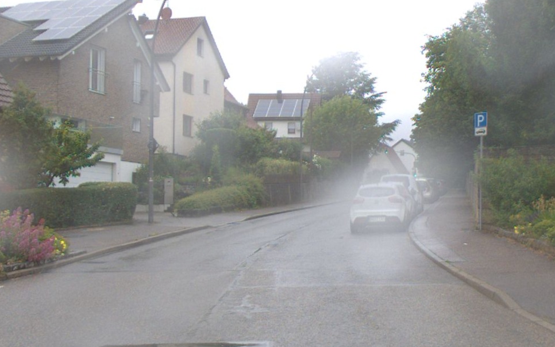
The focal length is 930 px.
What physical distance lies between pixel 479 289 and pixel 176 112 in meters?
50.8

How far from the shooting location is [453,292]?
1297 cm

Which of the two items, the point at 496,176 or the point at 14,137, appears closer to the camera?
the point at 496,176

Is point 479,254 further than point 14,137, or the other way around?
point 14,137

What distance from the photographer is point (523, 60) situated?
89.4ft

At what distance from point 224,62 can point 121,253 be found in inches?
1944

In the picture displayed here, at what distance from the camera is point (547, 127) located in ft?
92.1

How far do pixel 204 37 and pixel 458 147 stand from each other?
26191 millimetres

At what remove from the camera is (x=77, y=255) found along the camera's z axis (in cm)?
2007

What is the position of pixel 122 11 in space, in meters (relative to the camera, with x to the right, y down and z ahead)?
(-7.88, -7.90, 48.56)

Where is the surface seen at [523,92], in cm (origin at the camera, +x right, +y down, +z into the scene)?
(747, -235, 2776)

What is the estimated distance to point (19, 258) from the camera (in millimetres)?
17327

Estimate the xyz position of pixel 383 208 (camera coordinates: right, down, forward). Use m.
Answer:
(3.25, 1.04, 28.31)

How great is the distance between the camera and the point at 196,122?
63645mm

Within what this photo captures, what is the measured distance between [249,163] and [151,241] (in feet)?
94.0

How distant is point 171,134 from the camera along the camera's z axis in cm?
6220

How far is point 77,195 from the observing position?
107 feet

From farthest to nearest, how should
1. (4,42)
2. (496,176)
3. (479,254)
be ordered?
(4,42)
(496,176)
(479,254)

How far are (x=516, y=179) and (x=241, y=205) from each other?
88.5ft

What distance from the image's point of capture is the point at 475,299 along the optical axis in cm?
1225

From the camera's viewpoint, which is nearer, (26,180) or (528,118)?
(528,118)

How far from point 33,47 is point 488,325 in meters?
38.1

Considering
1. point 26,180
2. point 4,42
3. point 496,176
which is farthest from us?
point 4,42
